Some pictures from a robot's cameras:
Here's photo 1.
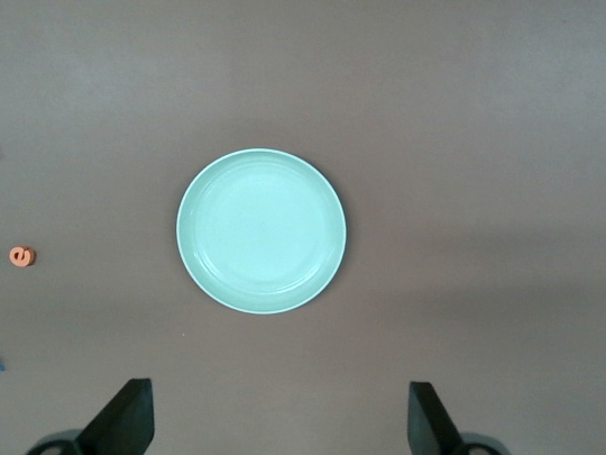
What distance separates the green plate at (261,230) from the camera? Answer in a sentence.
I'd say 528 millimeters.
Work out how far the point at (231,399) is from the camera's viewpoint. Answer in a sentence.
I'd say 582 millimeters.
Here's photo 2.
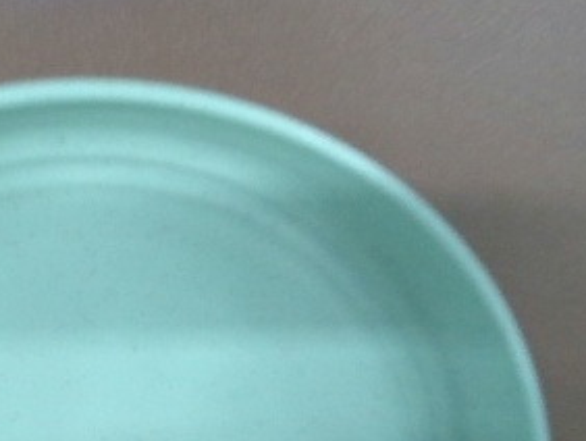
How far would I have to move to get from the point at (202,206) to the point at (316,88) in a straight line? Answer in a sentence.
They're about 37 millimeters apart.
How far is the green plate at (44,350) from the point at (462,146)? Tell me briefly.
About 100 millimeters.
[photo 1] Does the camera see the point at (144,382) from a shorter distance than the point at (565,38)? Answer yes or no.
Yes
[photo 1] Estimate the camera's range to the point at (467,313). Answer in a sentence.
The point at (467,313) sits about 543 millimeters away.
